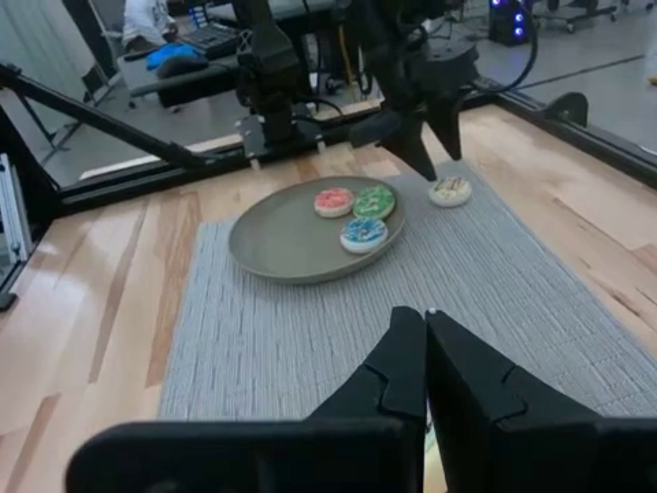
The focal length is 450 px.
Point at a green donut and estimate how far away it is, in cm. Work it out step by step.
Position in the image: (374, 199)
Endpoints: (355, 201), (394, 201)
Size in the image = 394 - 355 = 39 px
True size ≈ 4.5 cm
Distance = focal length × true size / size in the image = 450 × 4.5 / 39 = 51.9 cm
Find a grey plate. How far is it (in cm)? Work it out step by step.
Position in the image: (286, 247)
Endpoints: (231, 252), (402, 209)
Size in the image = √((402 - 231)² + (252 - 209)²) = 176 px
True size ≈ 19.3 cm
Distance = focal length × true size / size in the image = 450 × 19.3 / 176 = 49.3 cm
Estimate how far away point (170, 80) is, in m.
0.999
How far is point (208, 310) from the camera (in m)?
0.428
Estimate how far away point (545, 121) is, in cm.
64.3
